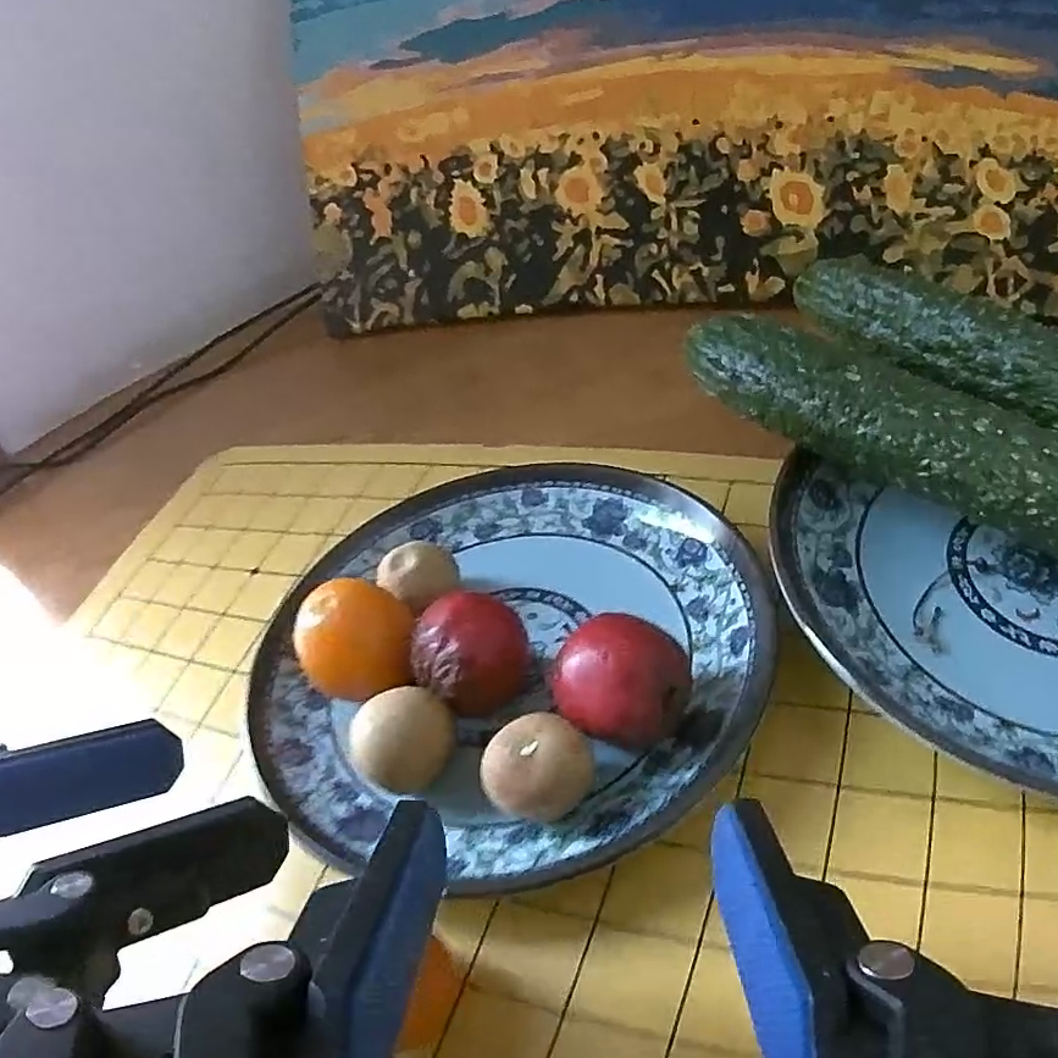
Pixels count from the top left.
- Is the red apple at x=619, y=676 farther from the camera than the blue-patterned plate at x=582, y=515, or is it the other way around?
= blue-patterned plate
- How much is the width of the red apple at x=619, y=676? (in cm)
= 3.1
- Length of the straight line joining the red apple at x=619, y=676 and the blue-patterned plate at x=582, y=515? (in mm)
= 89
